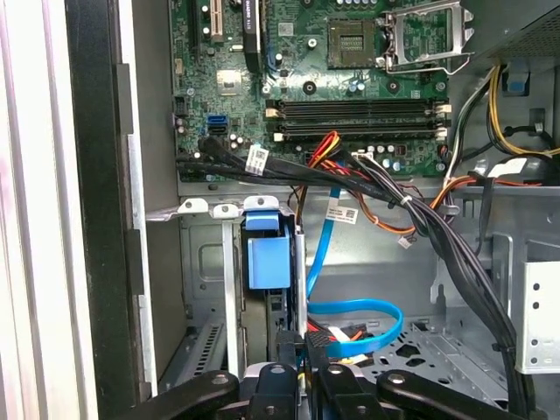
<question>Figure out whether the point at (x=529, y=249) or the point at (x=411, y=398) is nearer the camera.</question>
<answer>The point at (x=411, y=398).</answer>
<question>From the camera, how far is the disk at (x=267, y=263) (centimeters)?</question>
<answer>18 cm.</answer>
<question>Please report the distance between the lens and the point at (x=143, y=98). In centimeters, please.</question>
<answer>23 cm.</answer>
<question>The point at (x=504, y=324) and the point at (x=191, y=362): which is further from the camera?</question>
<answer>The point at (x=191, y=362).</answer>
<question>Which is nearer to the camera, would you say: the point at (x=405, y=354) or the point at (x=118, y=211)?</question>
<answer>The point at (x=118, y=211).</answer>
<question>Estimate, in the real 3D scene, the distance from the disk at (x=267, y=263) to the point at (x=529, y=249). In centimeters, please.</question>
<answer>17 cm.</answer>
